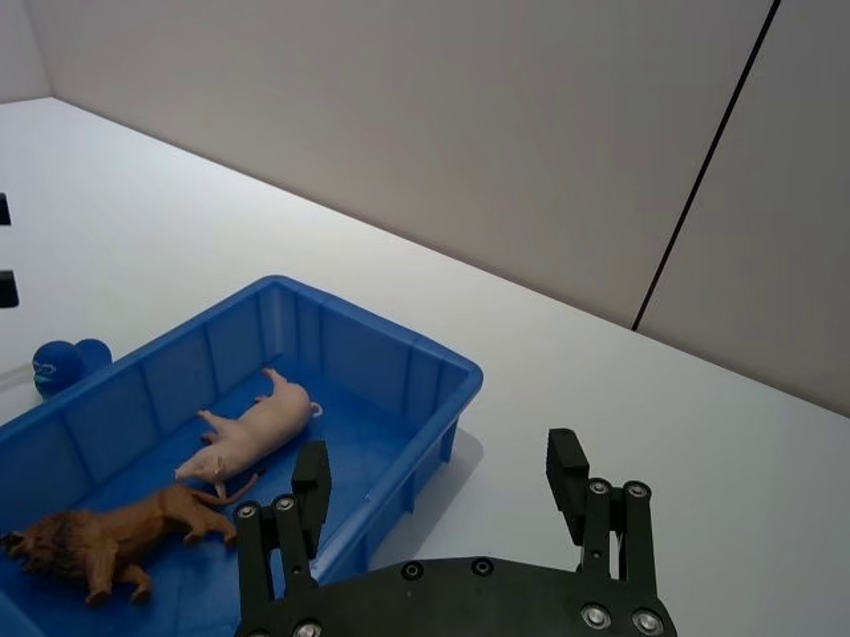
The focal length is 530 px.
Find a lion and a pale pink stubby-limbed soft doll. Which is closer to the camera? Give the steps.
Lion: at (89, 547), depth: about 24.8 cm
Pale pink stubby-limbed soft doll: at (243, 441), depth: about 31.7 cm
Comparison: 24.8 < 31.7
Closer to the camera: lion
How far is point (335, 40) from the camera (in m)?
0.545
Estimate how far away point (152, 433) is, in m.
0.329
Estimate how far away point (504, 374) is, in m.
0.434
